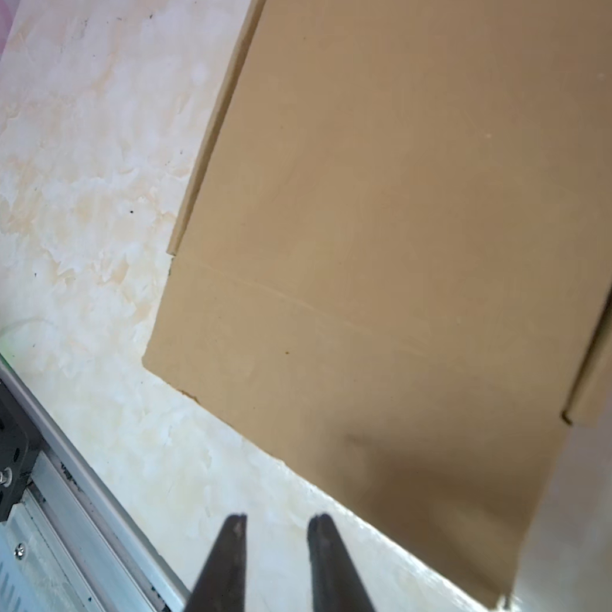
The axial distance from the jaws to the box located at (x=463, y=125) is 2.5in.
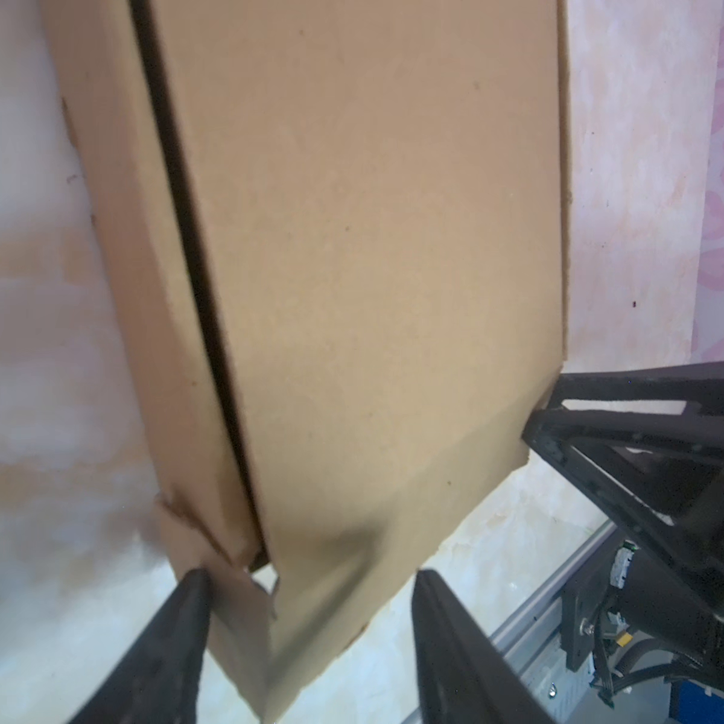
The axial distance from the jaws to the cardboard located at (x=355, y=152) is 1.4in.
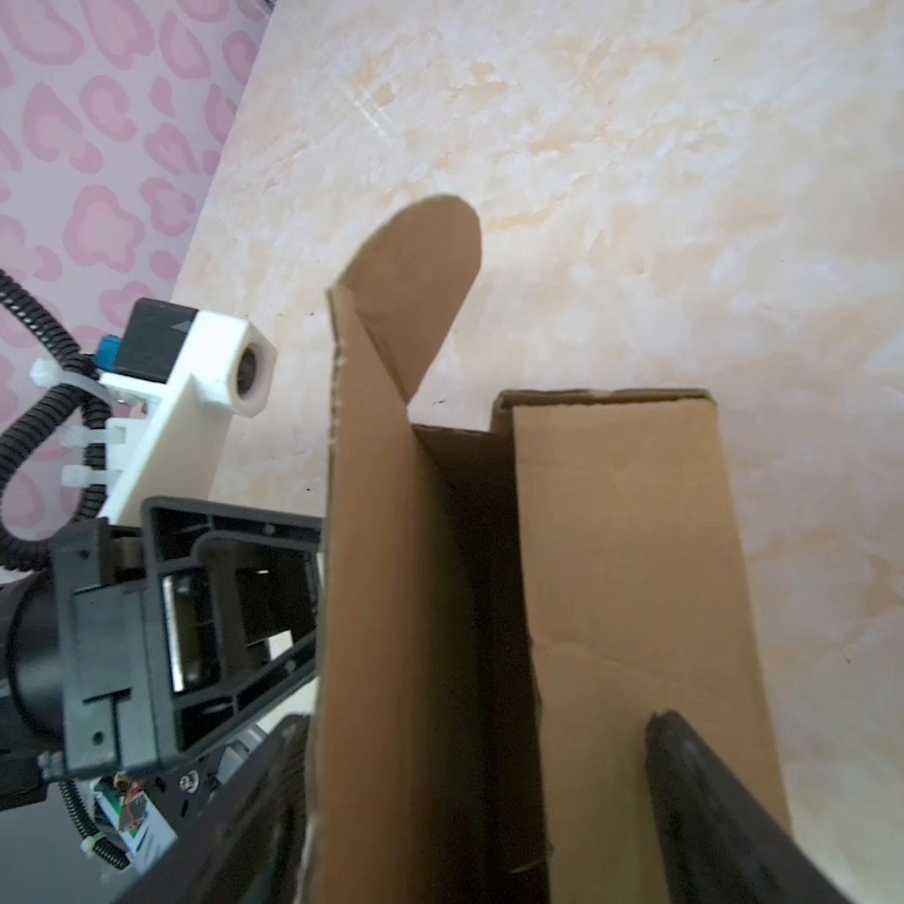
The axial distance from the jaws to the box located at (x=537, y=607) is 0.7in.
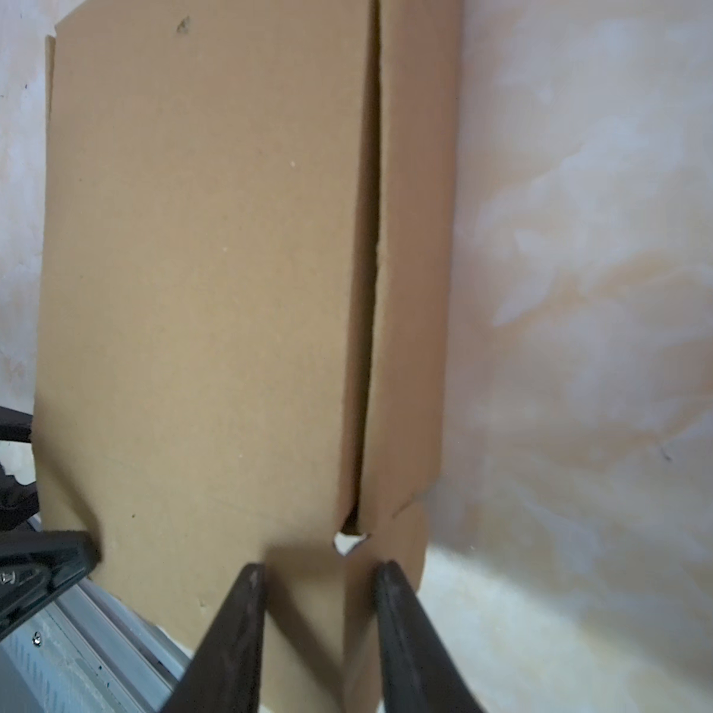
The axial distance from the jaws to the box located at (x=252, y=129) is 2.3in.
